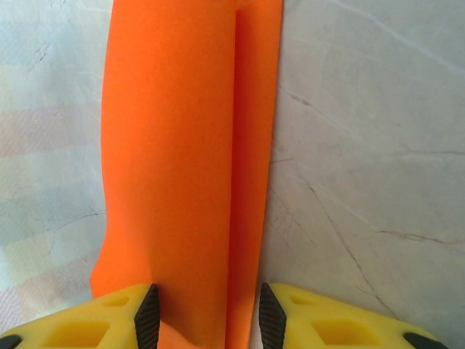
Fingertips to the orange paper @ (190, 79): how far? 6cm
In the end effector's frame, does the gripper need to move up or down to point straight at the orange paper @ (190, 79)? up
